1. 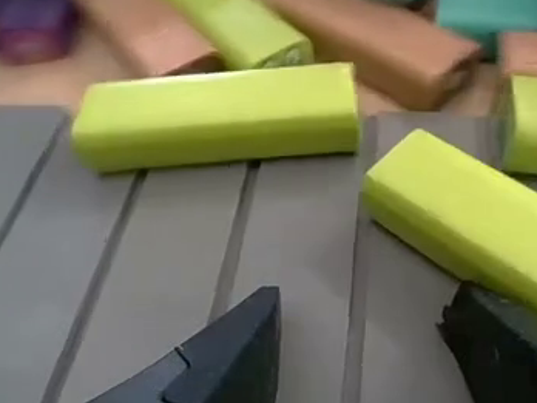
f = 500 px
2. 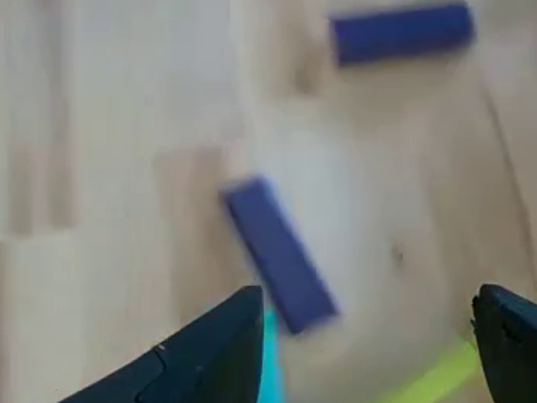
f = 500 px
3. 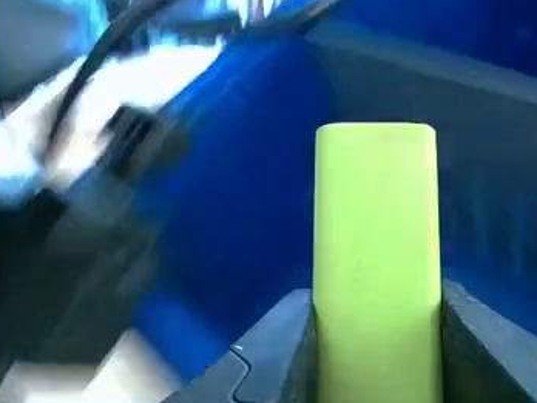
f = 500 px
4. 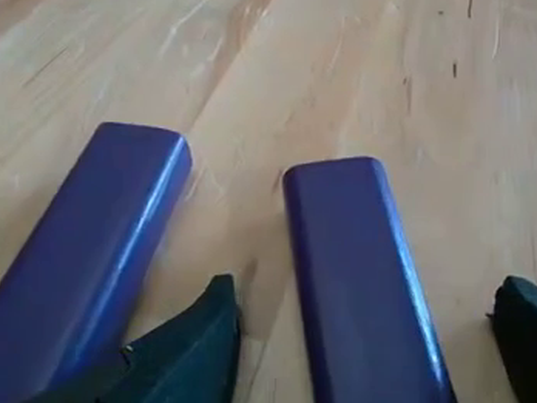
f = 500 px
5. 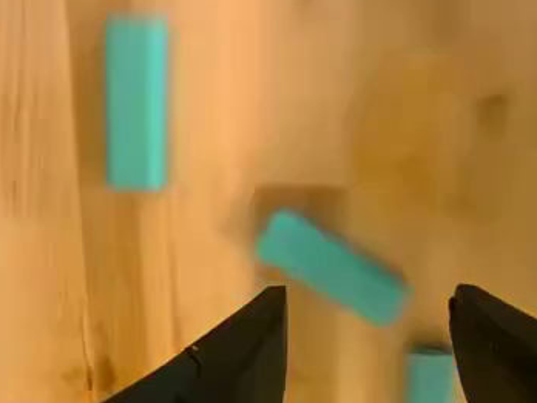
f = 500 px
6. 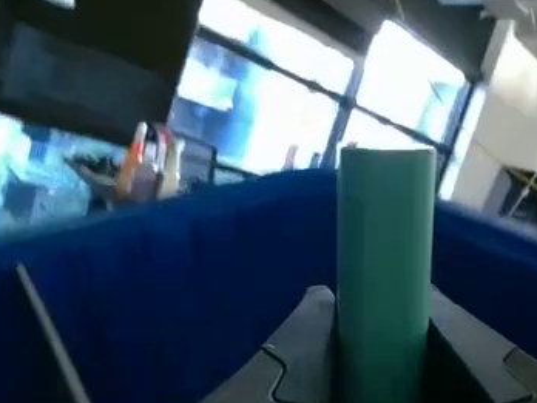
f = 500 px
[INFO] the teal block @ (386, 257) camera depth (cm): 7.8
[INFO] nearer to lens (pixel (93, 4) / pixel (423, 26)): pixel (93, 4)
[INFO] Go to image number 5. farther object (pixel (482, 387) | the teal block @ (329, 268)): teal block @ (329, 268)
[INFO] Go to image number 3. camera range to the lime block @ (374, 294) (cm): 9.6
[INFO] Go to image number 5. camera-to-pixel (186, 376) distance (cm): 6.7
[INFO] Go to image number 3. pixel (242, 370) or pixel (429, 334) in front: pixel (242, 370)
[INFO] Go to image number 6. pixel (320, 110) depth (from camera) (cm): 375.6
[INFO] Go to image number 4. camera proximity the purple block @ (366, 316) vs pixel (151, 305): purple block @ (366, 316)
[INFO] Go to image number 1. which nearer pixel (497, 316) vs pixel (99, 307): pixel (497, 316)
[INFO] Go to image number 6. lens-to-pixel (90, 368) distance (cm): 29.1
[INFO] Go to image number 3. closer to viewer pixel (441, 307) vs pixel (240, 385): pixel (240, 385)
